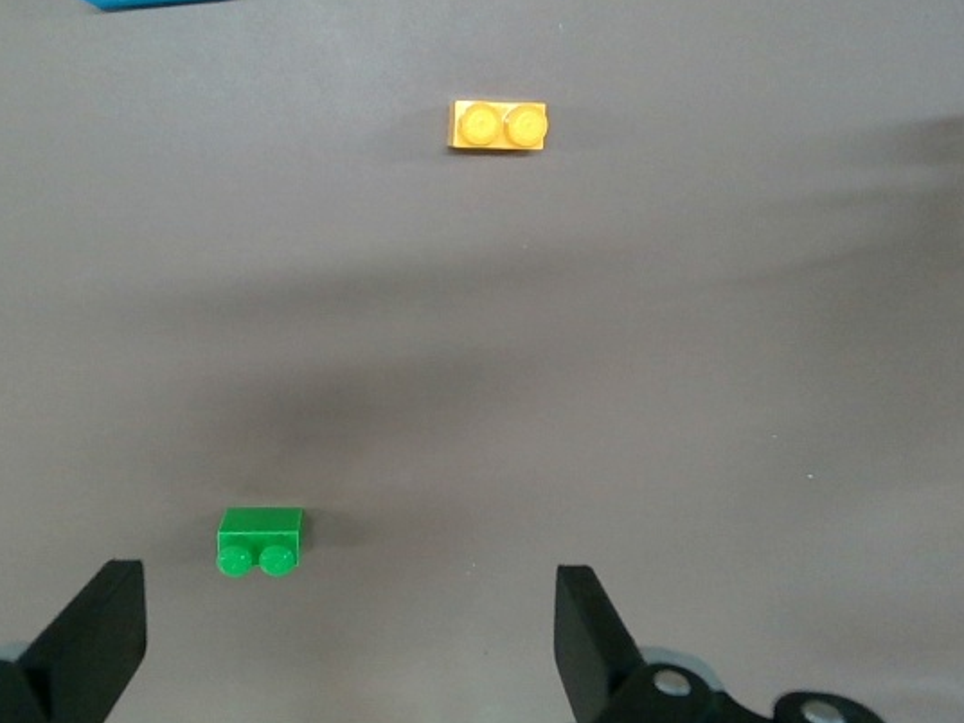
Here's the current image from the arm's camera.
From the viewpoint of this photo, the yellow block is 46.0cm away.
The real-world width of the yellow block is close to 2.9cm.
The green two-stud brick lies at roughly 54.3cm from the camera.
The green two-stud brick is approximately 4.6cm in width.
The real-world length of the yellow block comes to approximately 6.4cm.
